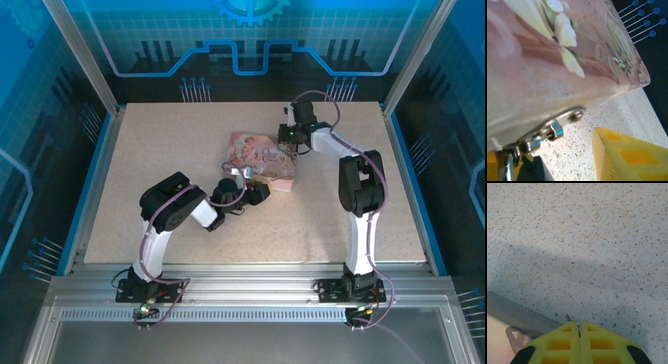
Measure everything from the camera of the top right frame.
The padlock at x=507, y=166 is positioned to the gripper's left.
